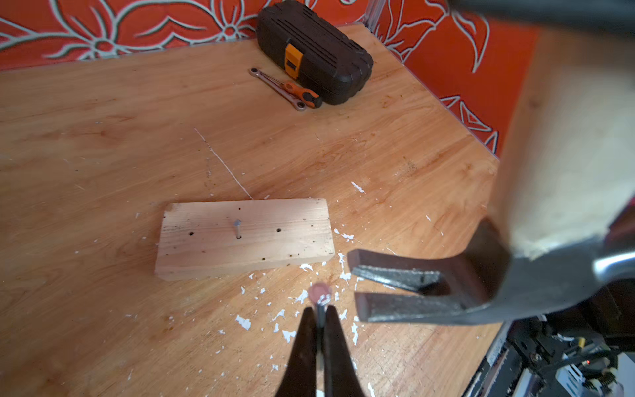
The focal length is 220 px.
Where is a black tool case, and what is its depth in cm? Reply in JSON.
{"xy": [309, 48], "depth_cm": 44.8}
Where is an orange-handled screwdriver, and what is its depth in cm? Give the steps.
Position in the image: (305, 94)
Edge pixels: (287, 82), (320, 105)
Apparent size = √((320 - 287)² + (105 - 82)²) = 40 px
Real size ≈ 8.5 cm
Distance from the camera = focal length × real size / apparent size = 220 × 8.5 / 40 = 46.8 cm
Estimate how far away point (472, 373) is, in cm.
30.4
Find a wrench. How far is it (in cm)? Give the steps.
Position in the image: (254, 72)
Edge pixels: (252, 68), (305, 109)
Apparent size = √((305 - 252)² + (109 - 68)²) = 67 px
Real size ≈ 14.3 cm
Distance from the camera = focal length × real size / apparent size = 220 × 14.3 / 67 = 47.0 cm
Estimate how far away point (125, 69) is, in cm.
39.4
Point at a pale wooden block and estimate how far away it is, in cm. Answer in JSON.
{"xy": [285, 228], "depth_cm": 29.2}
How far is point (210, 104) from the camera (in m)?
0.406
